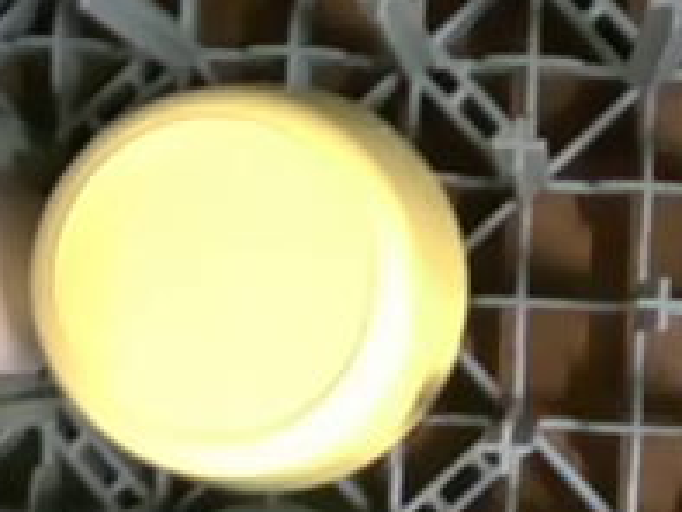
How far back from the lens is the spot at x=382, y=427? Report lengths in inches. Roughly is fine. About 12 inches.
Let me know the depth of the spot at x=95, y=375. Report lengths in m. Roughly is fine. About 0.29 meters.
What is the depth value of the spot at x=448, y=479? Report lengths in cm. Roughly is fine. About 35 centimeters.
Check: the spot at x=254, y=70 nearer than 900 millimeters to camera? Yes.
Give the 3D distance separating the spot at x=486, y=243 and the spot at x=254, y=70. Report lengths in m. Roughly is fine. About 0.09 meters.
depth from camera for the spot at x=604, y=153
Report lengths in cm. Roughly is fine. About 36 centimeters.
